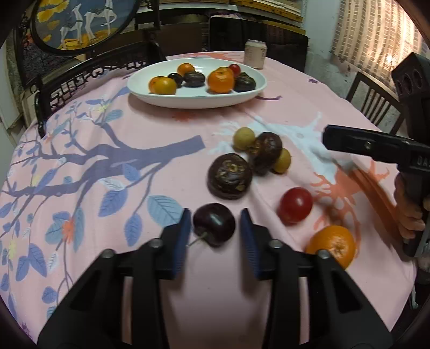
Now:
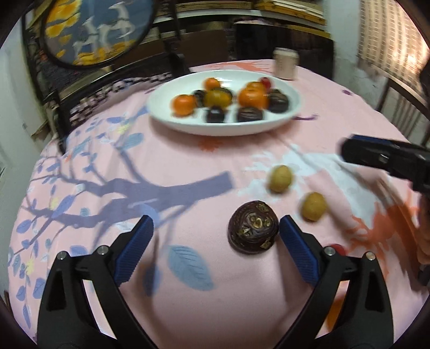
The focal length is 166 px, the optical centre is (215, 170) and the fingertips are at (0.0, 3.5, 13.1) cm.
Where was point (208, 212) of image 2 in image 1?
[184, 166]
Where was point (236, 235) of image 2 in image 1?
[214, 178]
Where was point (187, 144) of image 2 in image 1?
[162, 117]
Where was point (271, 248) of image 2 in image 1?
[243, 193]
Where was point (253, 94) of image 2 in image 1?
[222, 76]
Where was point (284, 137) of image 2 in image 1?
[249, 111]
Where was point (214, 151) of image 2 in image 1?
[187, 121]
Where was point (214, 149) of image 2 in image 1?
[187, 119]
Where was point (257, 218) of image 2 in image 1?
[232, 164]
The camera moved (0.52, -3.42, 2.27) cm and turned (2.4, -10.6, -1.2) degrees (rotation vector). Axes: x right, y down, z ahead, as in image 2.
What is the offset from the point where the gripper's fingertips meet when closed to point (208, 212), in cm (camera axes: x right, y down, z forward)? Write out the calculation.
Match in image 1: (184, 166)
Lens distortion: small
With the camera's turn undone = (184, 166) rotated by (-2.4, 10.6, 1.2) degrees = (215, 173)
Disparity in y = 173 − 212 = -39 px
Pixels from centre = 173 − 170 = 3 px
Depth = (focal length × move down − pixels from centre × move ahead) / disparity = (166 × (-3.42) − 3 × 2.27) / (-39) = (-567.72 − 6.81) / (-39) = -574.53 / (-39) = 14.7 cm
Right of the camera = (x − centre x) × depth / focal length = (208 − 215) × 14.7 / 166 = -0.6 cm
Down from the camera = (y − centre y) × depth / focal length = (212 − 170) × 14.7 / 166 = 3.7 cm
Offset = (right, down, depth) − fingertips = (-0.6, 3.7, 14.7) − (0.0, 3.5, 13.1) = (-0.6, 0.2, 1.6) cm
Would closing now pinch that exact spot? no
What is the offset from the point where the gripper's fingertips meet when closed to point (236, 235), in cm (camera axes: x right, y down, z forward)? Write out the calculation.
Match in image 1: (214, 178)
Lens distortion: small
With the camera's turn undone = (214, 178) rotated by (-2.4, 10.6, 1.2) degrees = (245, 185)
Disparity in y = 185 − 235 = -50 px
Pixels from centre = 185 − 170 = 15 px
Depth = (focal length × move down − pixels from centre × move ahead) / disparity = (166 × (-3.42) − 15 × 2.27) / (-50) = (-567.72 − 34.05) / (-50) = -601.77 / (-50) = 12.0 cm
Right of the camera ≈ 1.7 cm
Down from the camera ≈ 5.0 cm
Offset = (right, down, depth) − fingertips = (1.7, 5.0, 12.0) − (0.0, 3.5, 13.1) = (1.7, 1.5, -1.1) cm
Would closing now pinch that exact spot? maybe
